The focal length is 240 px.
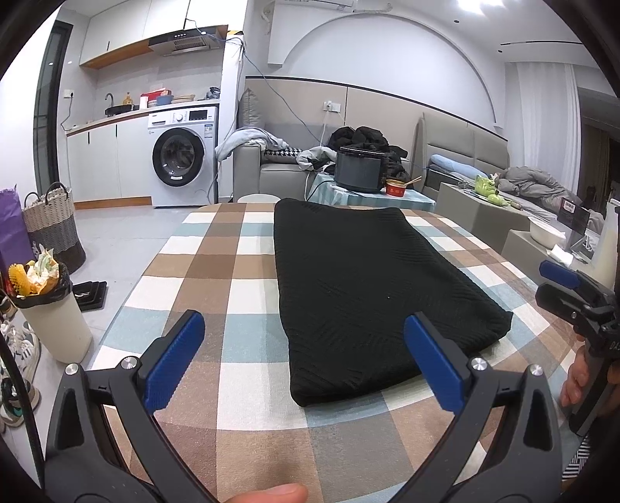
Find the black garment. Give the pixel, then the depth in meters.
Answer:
(371,286), 0.291 meters

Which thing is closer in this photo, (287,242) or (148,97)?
(287,242)

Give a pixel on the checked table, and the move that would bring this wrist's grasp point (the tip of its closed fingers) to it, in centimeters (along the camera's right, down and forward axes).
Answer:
(216, 278), offset (-11.8, 0.9, 18.4)

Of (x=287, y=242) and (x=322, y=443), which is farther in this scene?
(x=287, y=242)

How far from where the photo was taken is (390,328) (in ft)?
0.743

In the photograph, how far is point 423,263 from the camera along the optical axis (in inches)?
13.43

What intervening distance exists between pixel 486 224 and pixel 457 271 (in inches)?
30.00

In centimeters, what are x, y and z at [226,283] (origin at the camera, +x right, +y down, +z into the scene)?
(-10.1, 5.0, 30.4)

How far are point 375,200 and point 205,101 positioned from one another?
1.695m

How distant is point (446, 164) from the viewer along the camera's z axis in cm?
261.2

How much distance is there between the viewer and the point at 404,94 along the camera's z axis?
2.599 m

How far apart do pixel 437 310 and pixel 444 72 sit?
407.5 cm

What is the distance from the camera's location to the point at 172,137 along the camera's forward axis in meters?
1.753

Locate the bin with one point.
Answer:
(54, 318)

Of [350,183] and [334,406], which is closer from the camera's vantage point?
[334,406]

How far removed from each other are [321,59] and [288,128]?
1.057m

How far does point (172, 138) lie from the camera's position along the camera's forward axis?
5.750 ft

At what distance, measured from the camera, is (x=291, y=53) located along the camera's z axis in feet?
7.223

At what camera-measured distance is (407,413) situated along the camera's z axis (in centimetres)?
15.1

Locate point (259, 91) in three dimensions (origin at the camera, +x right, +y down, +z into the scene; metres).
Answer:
(-0.491, -1.758, 2.284)
